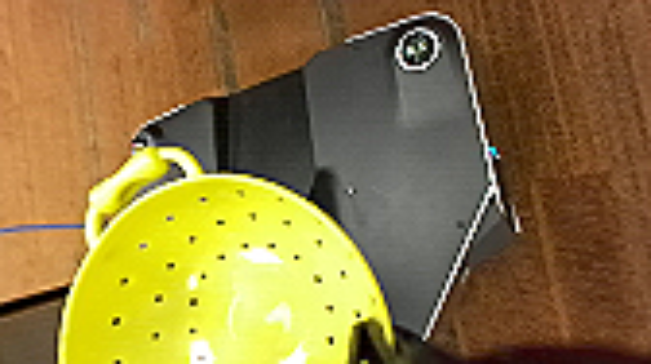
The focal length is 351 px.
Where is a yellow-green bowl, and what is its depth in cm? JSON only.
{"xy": [223, 280], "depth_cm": 15.4}
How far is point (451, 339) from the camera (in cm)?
68.0
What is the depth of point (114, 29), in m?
1.105
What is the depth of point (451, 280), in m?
0.392
